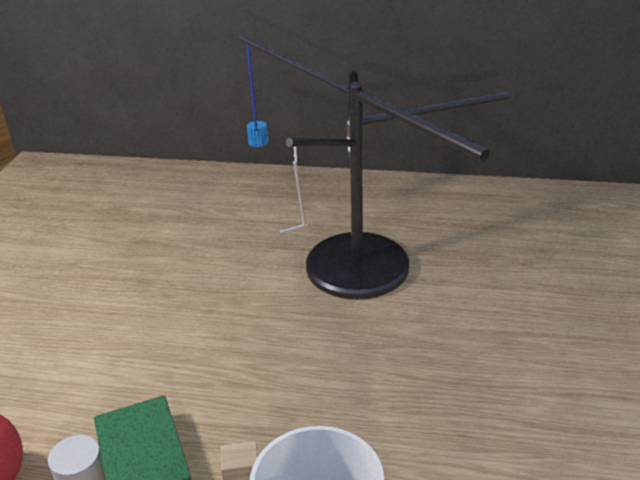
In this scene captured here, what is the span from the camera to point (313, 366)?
75.2 centimetres

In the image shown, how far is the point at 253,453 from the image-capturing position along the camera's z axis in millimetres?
631

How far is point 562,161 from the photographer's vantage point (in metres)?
1.020

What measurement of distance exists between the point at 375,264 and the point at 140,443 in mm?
346

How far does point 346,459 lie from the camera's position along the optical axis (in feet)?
1.783

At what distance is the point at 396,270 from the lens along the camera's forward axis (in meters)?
0.855

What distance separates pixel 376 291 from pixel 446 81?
324mm

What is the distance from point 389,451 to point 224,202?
0.471m

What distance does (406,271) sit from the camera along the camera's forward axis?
85.7 cm

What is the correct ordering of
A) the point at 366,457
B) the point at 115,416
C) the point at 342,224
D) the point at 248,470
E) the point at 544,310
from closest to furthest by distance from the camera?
1. the point at 366,457
2. the point at 248,470
3. the point at 115,416
4. the point at 544,310
5. the point at 342,224

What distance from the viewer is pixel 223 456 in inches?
24.80

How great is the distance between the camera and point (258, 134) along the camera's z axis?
828mm

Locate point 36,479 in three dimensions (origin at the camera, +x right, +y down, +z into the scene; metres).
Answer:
(-0.247, 0.209, 0.650)

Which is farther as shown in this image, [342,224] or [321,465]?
[342,224]

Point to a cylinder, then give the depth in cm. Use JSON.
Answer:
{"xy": [76, 459], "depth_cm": 62.9}

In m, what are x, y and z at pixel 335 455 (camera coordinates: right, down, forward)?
(0.011, 0.158, 0.547)

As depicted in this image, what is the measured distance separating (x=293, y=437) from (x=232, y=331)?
0.277m

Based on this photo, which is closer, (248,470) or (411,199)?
(248,470)
